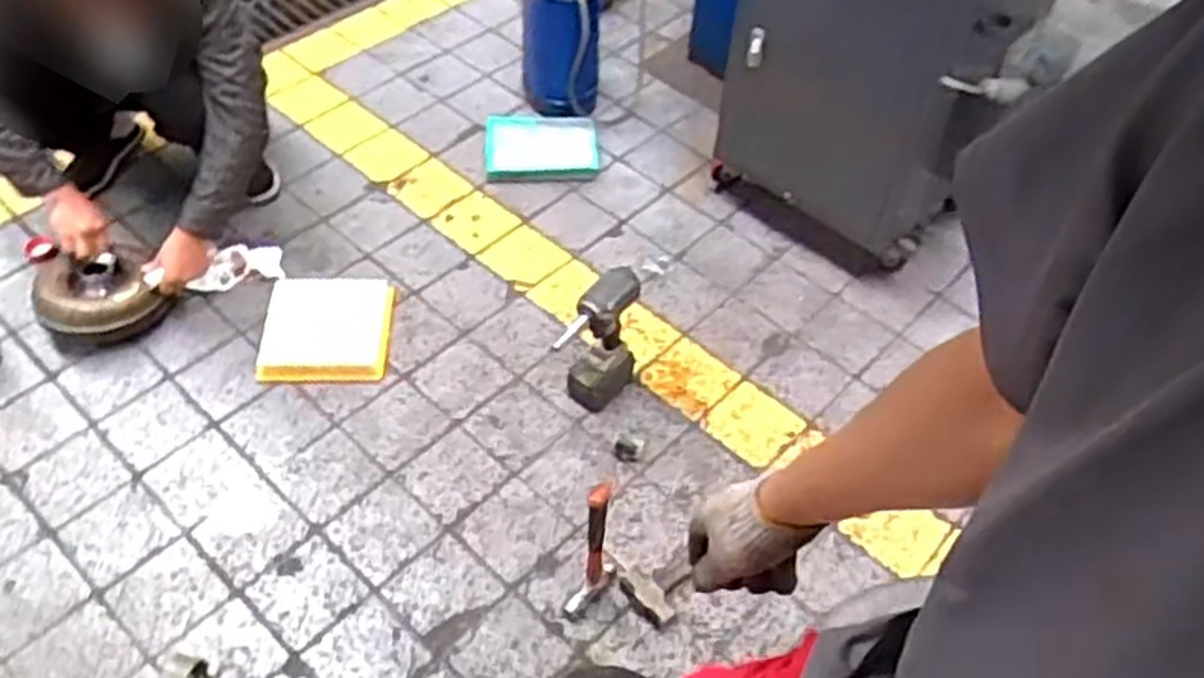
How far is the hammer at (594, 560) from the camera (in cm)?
141.6
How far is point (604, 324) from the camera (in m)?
1.653
